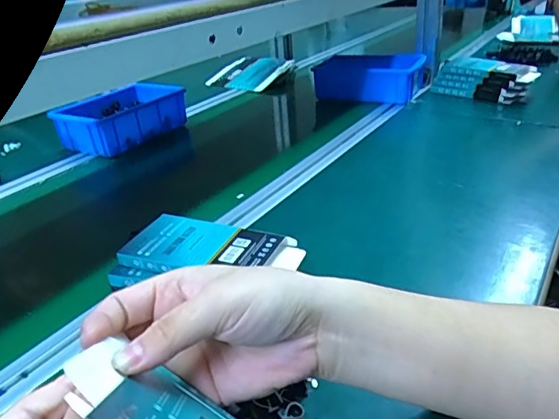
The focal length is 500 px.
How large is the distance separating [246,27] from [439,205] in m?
0.296

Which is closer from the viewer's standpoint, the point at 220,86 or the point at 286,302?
the point at 286,302

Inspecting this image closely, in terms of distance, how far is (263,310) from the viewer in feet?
0.803

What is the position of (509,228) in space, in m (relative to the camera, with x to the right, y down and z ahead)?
(0.240, 0.020, 0.523)

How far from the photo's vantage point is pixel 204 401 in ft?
0.863

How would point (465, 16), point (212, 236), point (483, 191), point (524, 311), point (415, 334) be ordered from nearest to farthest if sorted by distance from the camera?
point (415, 334), point (524, 311), point (212, 236), point (483, 191), point (465, 16)

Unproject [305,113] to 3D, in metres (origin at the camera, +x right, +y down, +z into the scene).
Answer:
(0.065, -0.236, 1.227)

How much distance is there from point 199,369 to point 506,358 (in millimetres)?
174

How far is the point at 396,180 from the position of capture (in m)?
0.658

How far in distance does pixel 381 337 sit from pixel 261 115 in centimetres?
87.1

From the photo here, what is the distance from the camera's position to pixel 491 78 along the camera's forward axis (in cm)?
87.7

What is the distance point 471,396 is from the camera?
291 mm

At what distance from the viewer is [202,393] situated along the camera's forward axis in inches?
10.55

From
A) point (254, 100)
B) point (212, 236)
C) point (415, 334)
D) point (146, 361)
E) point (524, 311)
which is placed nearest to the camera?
point (146, 361)

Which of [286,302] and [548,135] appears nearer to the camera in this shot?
[286,302]

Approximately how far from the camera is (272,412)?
0.323 metres

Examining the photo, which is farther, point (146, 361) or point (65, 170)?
point (65, 170)

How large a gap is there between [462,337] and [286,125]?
950mm

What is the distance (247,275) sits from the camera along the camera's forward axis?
0.259m

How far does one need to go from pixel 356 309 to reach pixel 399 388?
5.3 centimetres

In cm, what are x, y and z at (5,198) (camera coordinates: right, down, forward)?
(-37.6, -1.5, 68.6)

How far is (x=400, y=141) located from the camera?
30.32 inches

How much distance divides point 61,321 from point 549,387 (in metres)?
0.380
